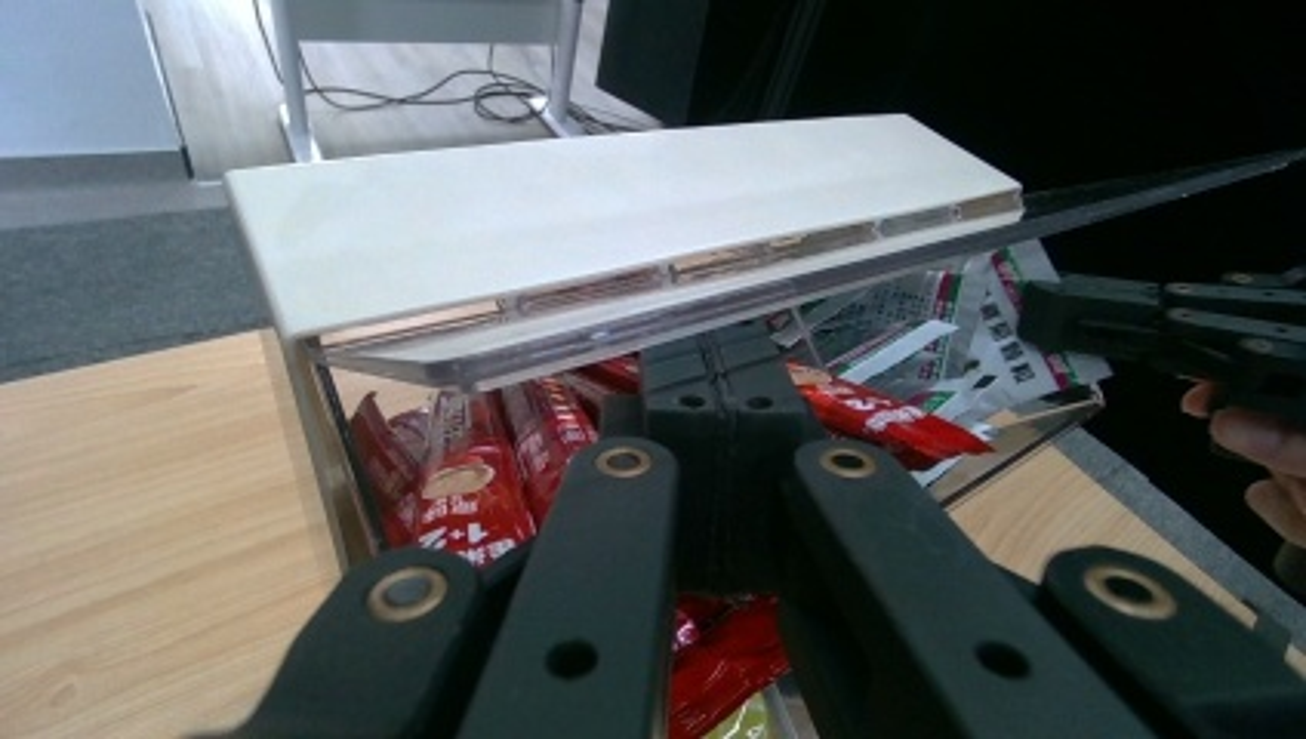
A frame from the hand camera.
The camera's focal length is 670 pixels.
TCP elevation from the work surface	10.8 in
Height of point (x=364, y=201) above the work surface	9.9 in
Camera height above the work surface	13.7 in
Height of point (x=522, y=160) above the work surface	9.9 in
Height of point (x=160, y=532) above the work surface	0.0 in
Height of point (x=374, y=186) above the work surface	9.9 in
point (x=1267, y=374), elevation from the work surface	10.1 in
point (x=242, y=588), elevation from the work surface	0.0 in
